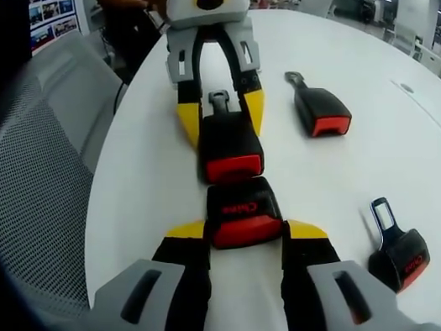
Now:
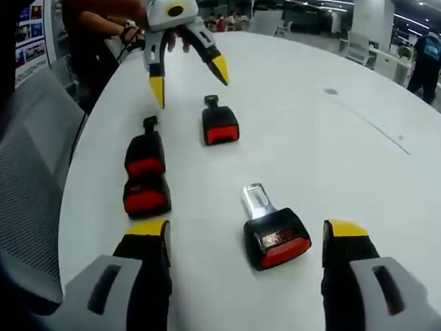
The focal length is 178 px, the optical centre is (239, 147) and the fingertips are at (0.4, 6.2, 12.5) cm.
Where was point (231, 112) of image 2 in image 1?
[336, 98]
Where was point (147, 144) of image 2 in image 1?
[228, 133]
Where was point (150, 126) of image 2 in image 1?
[221, 104]
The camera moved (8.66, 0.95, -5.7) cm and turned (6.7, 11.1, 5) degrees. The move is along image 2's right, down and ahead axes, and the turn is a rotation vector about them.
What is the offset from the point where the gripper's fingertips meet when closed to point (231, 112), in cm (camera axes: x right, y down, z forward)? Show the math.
Same point in image 1: (336, 98)
Lens distortion: too large to triangulate
Depth by eye ≈ 27.3 cm
Right of the camera = (x − centre x) × depth ÷ focal length = (231 − 239) × 27.3 ÷ 178 = -1.2 cm
Down from the camera = (y − centre y) × depth ÷ focal length = (112 − 147) × 27.3 ÷ 178 = -5.4 cm
From the fingertips = (right, down, depth) − fingertips = (-1.2, -5.4, 27.3) − (0.4, 6.2, 12.5) = (-1.6, -11.6, 14.8) cm
If I closed now, would that point be between the fingertips? no
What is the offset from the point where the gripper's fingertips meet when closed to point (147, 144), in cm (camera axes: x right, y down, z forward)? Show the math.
Same point in image 1: (228, 133)
Lens distortion: too large to triangulate
Depth by eye ≈ 21.8 cm
Right of the camera ≈ -12.4 cm
Down from the camera ≈ -0.4 cm
From the fingertips = (right, down, depth) − fingertips = (-12.4, -0.4, 21.8) − (0.4, 6.2, 12.5) = (-12.8, -6.6, 9.3) cm
If I closed now, would that point be between the fingertips? no
